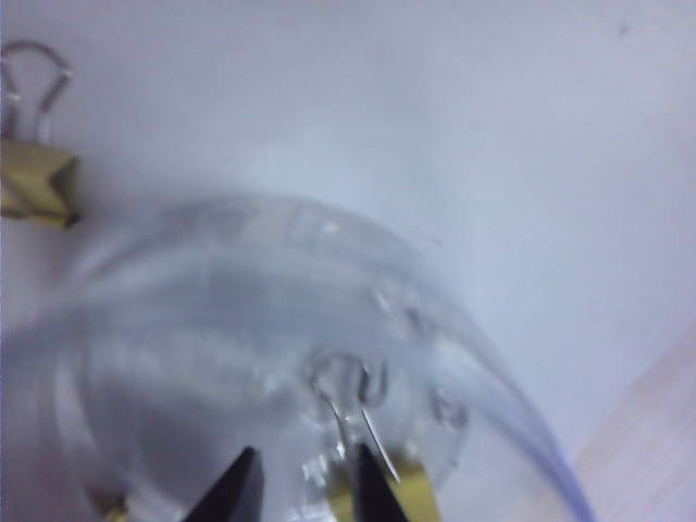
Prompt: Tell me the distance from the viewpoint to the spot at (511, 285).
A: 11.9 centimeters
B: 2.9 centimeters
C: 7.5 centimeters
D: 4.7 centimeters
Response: A

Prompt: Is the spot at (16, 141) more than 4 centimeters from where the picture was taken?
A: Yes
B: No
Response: A

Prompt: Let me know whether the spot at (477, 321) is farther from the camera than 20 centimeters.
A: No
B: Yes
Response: A

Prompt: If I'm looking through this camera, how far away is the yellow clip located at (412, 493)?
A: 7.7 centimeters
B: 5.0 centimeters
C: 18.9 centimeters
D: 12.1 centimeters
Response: D

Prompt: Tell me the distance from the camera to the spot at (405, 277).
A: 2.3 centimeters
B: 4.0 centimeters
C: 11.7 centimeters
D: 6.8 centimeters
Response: C

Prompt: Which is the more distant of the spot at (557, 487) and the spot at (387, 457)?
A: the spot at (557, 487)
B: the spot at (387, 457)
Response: A

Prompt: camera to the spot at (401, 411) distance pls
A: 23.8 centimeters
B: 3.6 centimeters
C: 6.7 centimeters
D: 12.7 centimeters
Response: D

